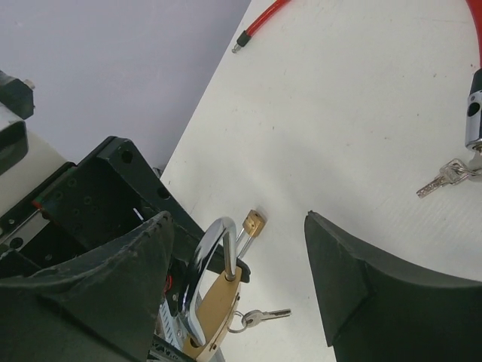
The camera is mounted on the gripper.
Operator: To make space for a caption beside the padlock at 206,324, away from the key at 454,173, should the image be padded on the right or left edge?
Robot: Left.
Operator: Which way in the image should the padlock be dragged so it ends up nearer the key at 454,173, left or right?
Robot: Right.
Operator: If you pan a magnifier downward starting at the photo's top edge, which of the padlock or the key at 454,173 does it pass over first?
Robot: The key.
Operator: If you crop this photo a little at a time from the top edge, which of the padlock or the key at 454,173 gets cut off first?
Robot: The key.
